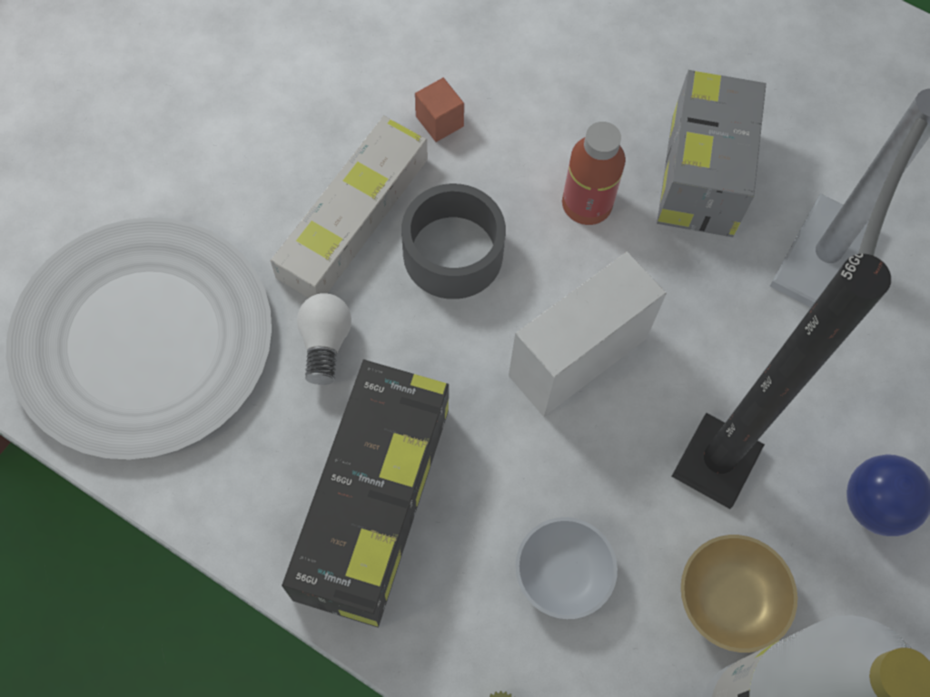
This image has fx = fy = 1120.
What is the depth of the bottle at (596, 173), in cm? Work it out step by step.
Physical span ≈ 4.7 cm
Opposite edges: (568, 166), (620, 180)
Span in pixels = √((620 − 568)² + (180 − 166)²) = 54 px
Depth = focal length × physical span / span in pixels = 1120 × 4.7 / 54 = 97.5 cm
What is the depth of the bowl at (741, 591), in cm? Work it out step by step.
Physical span ≈ 9.1 cm
Opposite edges: (688, 618), (788, 568)
Span in pixels = √((788 − 688)² + (618 − 568)²) = 112 px
Depth = focal length × physical span / span in pixels = 1120 × 9.1 / 112 = 91.0 cm
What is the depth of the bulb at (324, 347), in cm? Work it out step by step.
Physical span ≈ 7.8 cm
Opposite edges: (324, 293), (324, 384)
Span in pixels = 384 − 293 = 91 px
Depth = focal length × physical span / span in pixels = 1120 × 7.8 / 91 = 96.0 cm
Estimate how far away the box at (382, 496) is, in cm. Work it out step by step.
Physical span ≈ 8.0 cm
Opposite edges: (320, 476), (417, 507)
Span in pixels = √((417 − 320)² + (507 − 476)²) = 102 px
Depth = focal length × physical span / span in pixels = 1120 × 8.0 / 102 = 87.8 cm
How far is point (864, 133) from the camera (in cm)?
108.7
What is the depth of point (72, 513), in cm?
178.4
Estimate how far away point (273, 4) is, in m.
1.131
